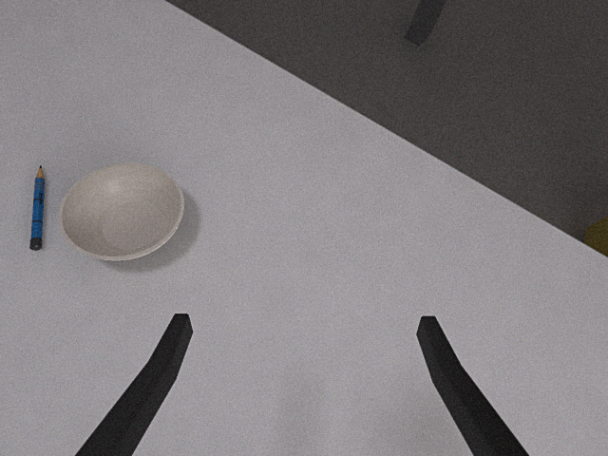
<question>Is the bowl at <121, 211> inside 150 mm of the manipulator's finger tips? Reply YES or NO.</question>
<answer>NO</answer>
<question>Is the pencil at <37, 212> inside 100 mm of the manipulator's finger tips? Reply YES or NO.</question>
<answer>NO</answer>
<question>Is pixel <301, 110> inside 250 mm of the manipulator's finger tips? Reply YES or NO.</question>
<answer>NO</answer>
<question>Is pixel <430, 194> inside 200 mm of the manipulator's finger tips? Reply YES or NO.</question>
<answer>NO</answer>
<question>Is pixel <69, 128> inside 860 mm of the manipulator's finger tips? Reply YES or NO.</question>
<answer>YES</answer>
